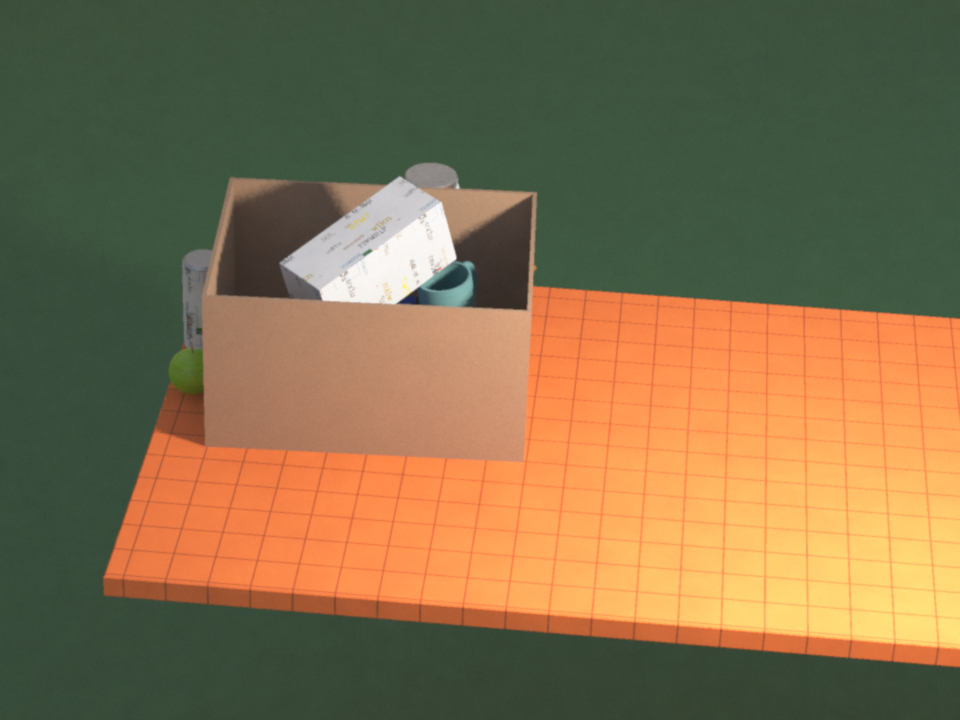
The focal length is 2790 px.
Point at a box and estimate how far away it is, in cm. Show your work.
Location: (374, 250)
Edges: (314, 299), (442, 207)
Size in the image = √((442 - 314)² + (299 - 207)²) = 158 px
True size ≈ 20.5 cm
Distance from the camera = focal length × true size / size in the image = 2790 × 20.5 / 158 = 362.0 cm
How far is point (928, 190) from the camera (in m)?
5.63
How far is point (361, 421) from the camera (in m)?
3.47
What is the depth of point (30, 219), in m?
5.41
